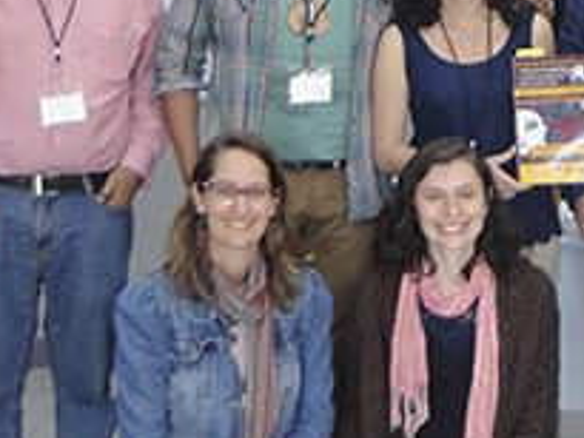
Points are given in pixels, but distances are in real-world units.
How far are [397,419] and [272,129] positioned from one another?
2.50 ft

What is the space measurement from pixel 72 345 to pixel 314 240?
628 millimetres

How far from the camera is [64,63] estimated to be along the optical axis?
10.6 feet

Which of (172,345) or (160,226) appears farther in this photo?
(160,226)

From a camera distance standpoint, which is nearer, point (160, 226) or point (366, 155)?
point (366, 155)

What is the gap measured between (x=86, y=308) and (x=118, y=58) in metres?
0.60

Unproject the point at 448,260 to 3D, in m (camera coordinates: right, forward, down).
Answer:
(0.33, 2.90, 0.09)

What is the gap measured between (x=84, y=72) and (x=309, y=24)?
53 centimetres

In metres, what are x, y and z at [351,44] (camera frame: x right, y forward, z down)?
(0.14, 3.27, -0.41)

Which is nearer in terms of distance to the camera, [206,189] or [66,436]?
[206,189]

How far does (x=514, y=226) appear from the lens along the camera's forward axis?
9.69 ft

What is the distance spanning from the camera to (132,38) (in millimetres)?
3349

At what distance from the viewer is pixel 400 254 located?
9.69 ft

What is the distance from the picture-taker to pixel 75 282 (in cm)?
331

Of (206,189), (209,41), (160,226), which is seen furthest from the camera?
(160,226)

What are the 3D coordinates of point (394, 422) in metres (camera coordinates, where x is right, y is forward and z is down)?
(0.21, 2.91, 0.42)

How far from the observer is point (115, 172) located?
130 inches

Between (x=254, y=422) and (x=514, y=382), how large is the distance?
541mm

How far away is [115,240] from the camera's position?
334 cm

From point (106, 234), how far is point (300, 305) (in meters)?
0.64

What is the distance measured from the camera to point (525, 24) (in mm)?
3181

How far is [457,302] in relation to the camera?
2.90m

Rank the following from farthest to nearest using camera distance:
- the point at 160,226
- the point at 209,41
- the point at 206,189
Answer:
the point at 160,226 > the point at 209,41 > the point at 206,189
